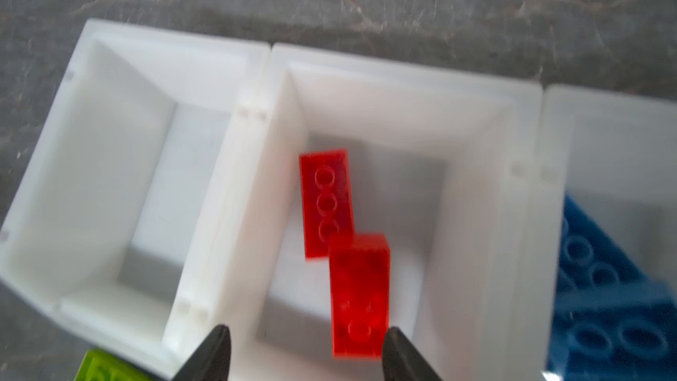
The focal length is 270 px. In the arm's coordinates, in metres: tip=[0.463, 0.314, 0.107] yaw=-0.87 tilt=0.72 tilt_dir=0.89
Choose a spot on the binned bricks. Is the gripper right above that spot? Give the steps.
Binned bricks: pixel (358, 299)
Spot straight below the gripper: (328, 299)
Error right in the picture: about 0.019 m
Error up in the picture: about 0.006 m
Picture right, in the arm's axes = (cos(yaw), sin(yaw)) = (cos(-0.87), sin(-0.87)) = (0.645, -0.764)
Picture up, in the arm's axes = (-sin(yaw), cos(yaw)) = (0.764, 0.645)
Move = error right * picture right + error up * picture up = 0.019 * (0.645, -0.764) + 0.006 * (0.764, 0.645) = (0.017, -0.011) m
Target = tip + move = (0.463, 0.314) + (0.017, -0.011) = (0.480, 0.303) m
Distance to move = sqrt(0.017^2 + (-0.011)^2) = 0.02025 m
Lined up (within 0.02 m)? 0.02025 >= 0.02, so no
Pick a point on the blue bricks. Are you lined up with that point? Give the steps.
Blue bricks: pixel (608, 340)
Spot straight below the gripper: (328, 299)
Error right in the picture: about 0.127 m
Error up in the picture: about -0.008 m
Picture right, in the arm's axes = (cos(yaw), sin(yaw)) = (cos(-0.87), sin(-0.87)) = (0.645, -0.764)
Picture up, in the arm's axes = (-sin(yaw), cos(yaw)) = (0.764, 0.645)
Move = error right * picture right + error up * picture up = 0.127 * (0.645, -0.764) + (-0.008) * (0.764, 0.645) = (0.076, -0.102) m
Target = tip + move = (0.463, 0.314) + (0.076, -0.102) = (0.539, 0.212) m
Distance to move = sqrt(0.076^2 + (-0.102)^2) = 0.127 m
Lined up (within 0.02 m)? 0.127 >= 0.02, so no
